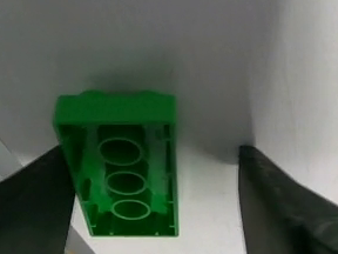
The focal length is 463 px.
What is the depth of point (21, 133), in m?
0.141
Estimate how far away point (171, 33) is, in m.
0.112
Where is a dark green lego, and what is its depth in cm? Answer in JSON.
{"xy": [120, 164], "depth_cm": 13.0}
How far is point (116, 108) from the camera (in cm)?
12.1
